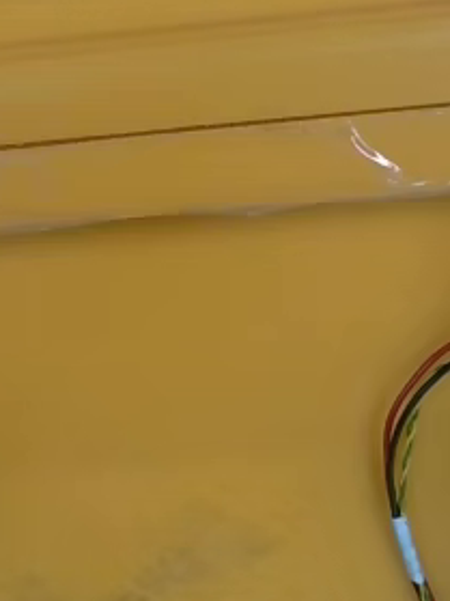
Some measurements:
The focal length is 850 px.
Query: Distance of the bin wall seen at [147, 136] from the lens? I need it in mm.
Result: It's about 157 mm away.
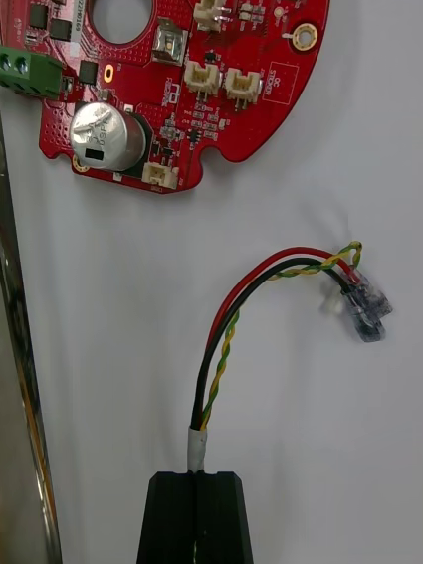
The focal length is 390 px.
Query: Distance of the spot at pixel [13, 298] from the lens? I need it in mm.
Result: It's about 130 mm away.
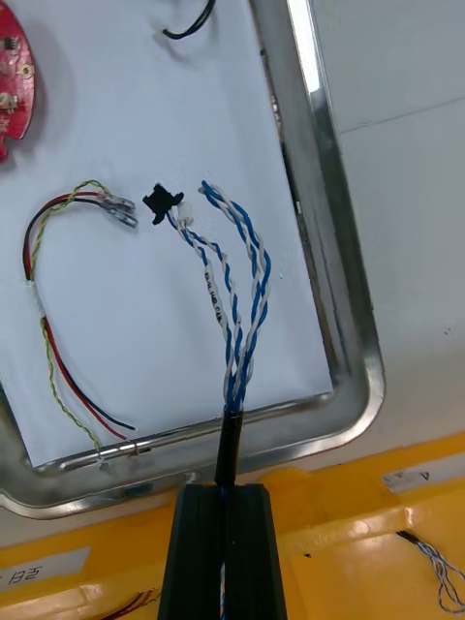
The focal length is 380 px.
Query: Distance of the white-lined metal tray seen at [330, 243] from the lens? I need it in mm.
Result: It's about 221 mm away.
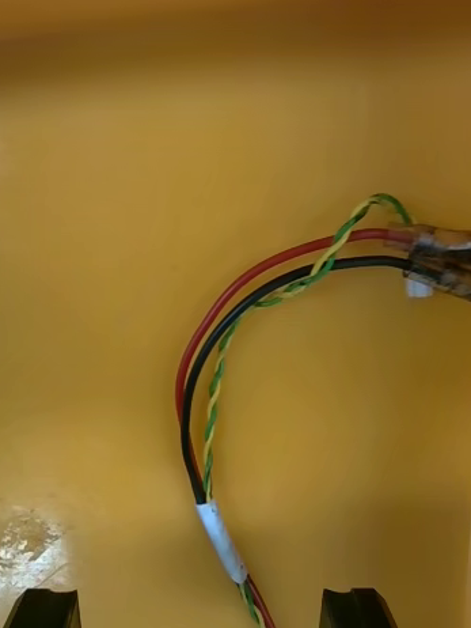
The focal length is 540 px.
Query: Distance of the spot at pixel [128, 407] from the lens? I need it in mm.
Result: It's about 117 mm away.
